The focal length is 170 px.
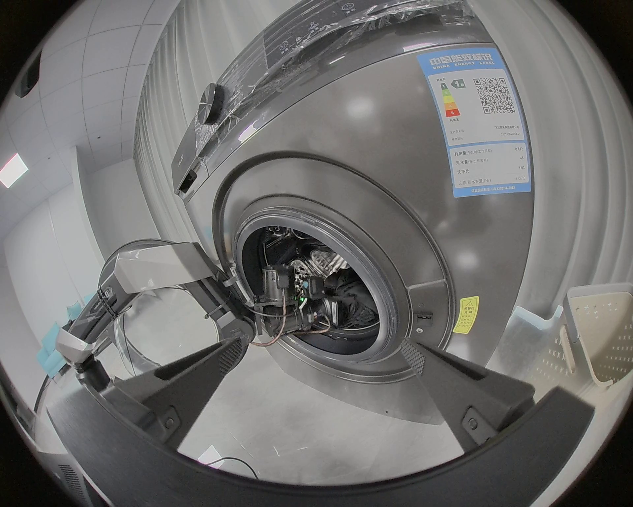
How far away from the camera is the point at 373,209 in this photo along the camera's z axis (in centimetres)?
14.8

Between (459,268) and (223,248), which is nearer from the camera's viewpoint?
(459,268)

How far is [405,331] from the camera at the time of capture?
195 mm

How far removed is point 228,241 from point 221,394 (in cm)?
75.9

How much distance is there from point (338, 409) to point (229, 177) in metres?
0.696

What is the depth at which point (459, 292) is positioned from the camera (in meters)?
0.131

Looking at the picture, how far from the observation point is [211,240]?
36.3cm

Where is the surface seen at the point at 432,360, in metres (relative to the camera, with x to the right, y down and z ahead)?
(0.055, 0.051, 0.063)

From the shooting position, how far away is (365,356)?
0.869ft

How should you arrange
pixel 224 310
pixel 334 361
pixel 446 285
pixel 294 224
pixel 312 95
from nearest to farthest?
pixel 312 95 → pixel 446 285 → pixel 294 224 → pixel 224 310 → pixel 334 361

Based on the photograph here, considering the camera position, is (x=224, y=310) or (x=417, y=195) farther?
(x=224, y=310)

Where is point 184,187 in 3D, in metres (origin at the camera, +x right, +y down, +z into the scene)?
(-0.301, -0.149, 0.317)

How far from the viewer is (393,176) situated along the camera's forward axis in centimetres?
12.1

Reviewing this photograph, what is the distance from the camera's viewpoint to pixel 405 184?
11.9 cm

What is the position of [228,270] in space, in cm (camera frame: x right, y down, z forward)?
(-21.3, 4.2, 38.8)

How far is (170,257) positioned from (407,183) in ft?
0.979

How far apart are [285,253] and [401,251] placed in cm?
45.4

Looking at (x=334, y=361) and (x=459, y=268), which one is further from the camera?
(x=334, y=361)

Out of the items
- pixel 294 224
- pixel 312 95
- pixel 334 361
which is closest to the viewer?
pixel 312 95

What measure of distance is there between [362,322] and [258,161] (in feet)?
1.192

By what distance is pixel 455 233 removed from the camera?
0.113 metres

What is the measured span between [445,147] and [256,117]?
18.1cm

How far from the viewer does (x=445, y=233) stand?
4.67 inches
